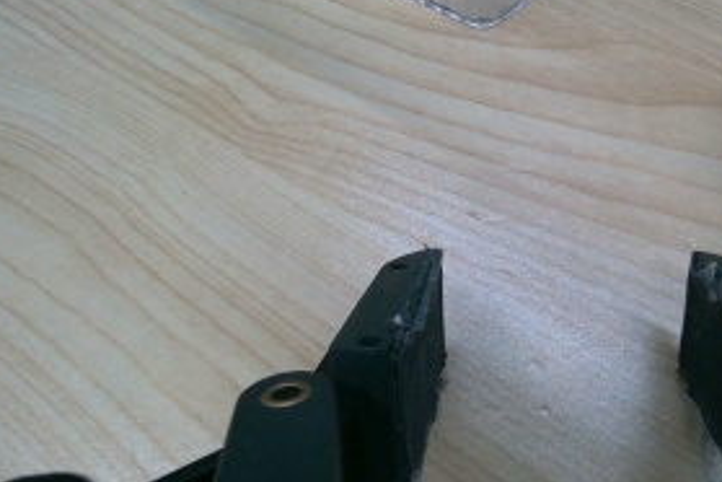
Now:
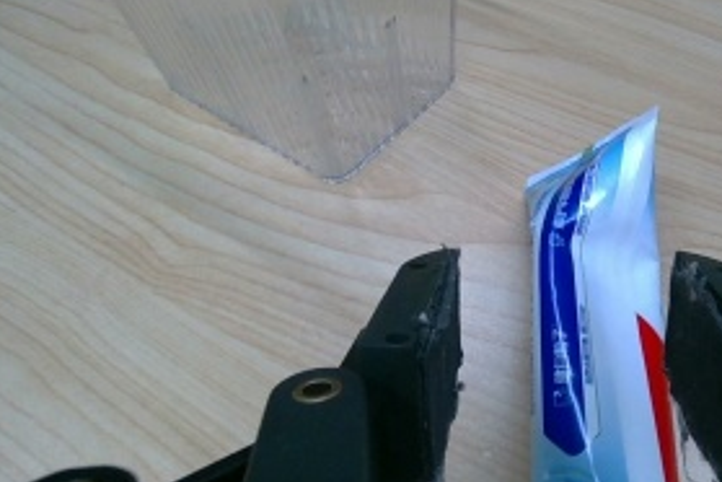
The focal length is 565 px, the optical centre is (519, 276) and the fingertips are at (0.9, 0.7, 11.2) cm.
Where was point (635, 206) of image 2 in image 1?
out of view
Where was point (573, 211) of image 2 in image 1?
out of view
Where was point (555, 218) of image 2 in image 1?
out of view
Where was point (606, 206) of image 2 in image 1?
out of view
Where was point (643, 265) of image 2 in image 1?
out of view
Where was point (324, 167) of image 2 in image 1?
[466, 9]
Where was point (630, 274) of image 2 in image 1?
out of view
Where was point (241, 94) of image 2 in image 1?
out of view
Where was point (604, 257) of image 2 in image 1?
out of view
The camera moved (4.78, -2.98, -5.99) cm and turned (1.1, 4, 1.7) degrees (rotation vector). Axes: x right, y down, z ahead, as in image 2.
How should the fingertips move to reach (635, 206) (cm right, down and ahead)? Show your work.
In image 1: out of view, so can't triangulate
Depth ≈ 17.7 cm
Right of the camera = (x - centre x) × depth / focal length = (635 - 519) × 17.7 / 565 = 3.6 cm
Down from the camera = (y - centre y) × depth / focal length = (206 - 276) × 17.7 / 565 = -2.2 cm
Offset = (right, down, depth) - fingertips = (3.6, -2.2, 17.7) - (0.9, 0.7, 11.2) = (2.7, -2.9, 6.5) cm
If I closed now, would that point be between the fingertips? no
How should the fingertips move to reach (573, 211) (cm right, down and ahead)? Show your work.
In image 1: out of view, so can't triangulate
Depth ≈ 16.9 cm
Right of the camera = (x - centre x) × depth / focal length = (573 - 519) × 16.9 / 565 = 1.6 cm
Down from the camera = (y - centre y) × depth / focal length = (211 - 276) × 16.9 / 565 = -1.9 cm
Offset = (right, down, depth) - fingertips = (1.6, -1.9, 16.9) - (0.9, 0.7, 11.2) = (0.7, -2.6, 5.7) cm
If I closed now, would that point be between the fingertips? no
